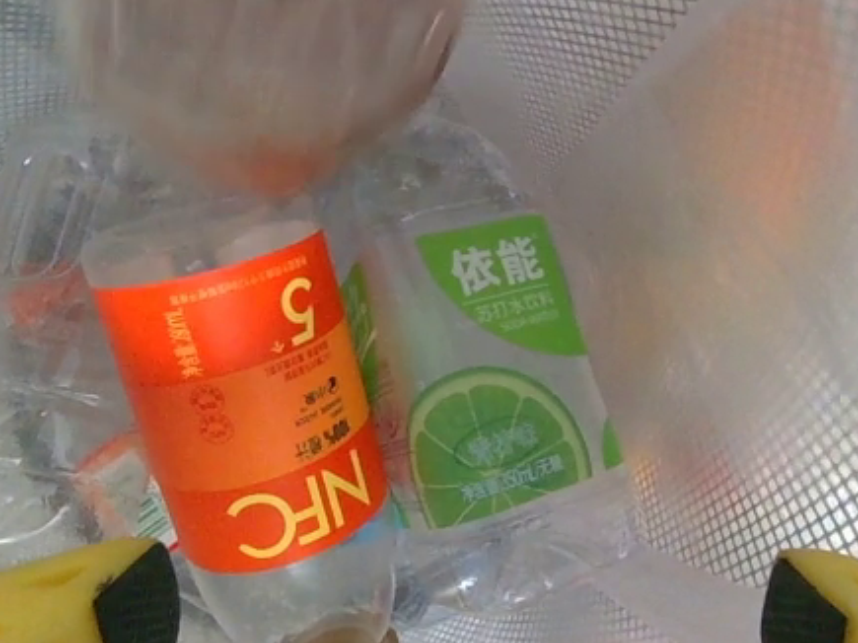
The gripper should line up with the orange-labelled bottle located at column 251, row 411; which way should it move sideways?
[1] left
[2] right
1
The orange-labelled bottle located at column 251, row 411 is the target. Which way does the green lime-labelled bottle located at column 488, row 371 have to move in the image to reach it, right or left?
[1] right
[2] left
2
